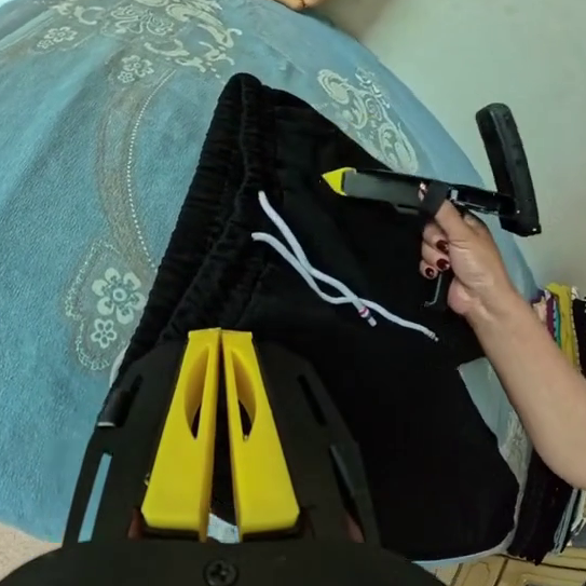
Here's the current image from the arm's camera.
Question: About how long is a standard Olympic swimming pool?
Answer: A standard Olympic swimming pool is 50 metres long.

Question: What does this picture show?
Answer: A gripper camera looks down at a piece of clothing on a patterned cover while a person's hand holds another gripping tool nearby.

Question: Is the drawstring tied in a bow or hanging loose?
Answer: The drawstring is hanging loose and is not tied in a bow.

Question: What distance is the point seen at x=346, y=357 from the camera at? Tell me briefly.
Answer: The point seen at x=346, y=357 sits about 38.6 cm away.

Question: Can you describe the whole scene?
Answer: A black garment with a gathered waistband and white cords lies on a blue cover decorated with pale floral patterns. A gripper with yellow jaws is at the bottom of the view, and a hand with dark painted nails holds a second black tool with a yellow tip on the right. A stack of folded fabrics can be partly seen at the right edge, next to a pale wall.

